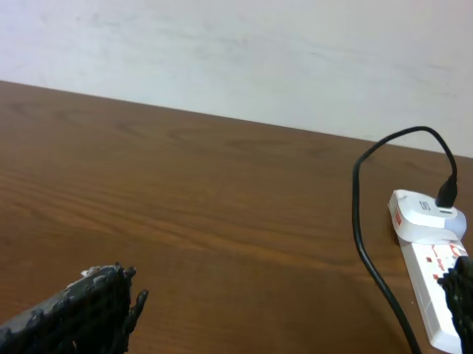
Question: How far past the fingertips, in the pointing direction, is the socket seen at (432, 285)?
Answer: 15.3 centimetres

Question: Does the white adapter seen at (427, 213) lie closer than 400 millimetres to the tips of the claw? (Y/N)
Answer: Y

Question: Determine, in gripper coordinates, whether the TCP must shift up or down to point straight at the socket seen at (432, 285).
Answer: down

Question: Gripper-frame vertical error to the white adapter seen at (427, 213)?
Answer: down by 10.2 centimetres

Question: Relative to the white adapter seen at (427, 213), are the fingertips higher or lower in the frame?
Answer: lower

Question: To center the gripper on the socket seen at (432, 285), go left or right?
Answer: right

